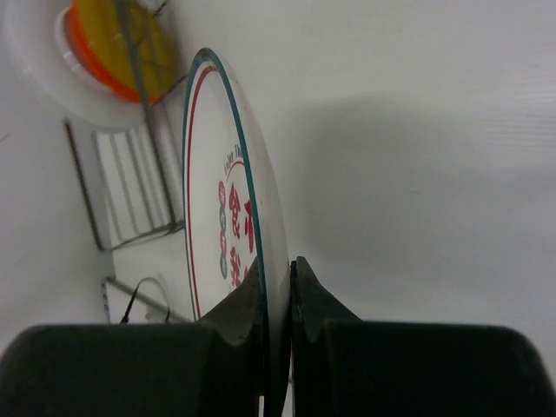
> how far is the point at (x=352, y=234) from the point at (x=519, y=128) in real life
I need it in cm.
approximately 17.7 centimeters
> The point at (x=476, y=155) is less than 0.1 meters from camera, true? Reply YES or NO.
NO
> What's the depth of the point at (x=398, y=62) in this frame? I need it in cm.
approximately 30.7 centimeters
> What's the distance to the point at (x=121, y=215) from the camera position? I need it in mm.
approximately 714 millimeters
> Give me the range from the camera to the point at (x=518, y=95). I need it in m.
approximately 0.253 meters
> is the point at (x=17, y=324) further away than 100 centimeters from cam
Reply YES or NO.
NO
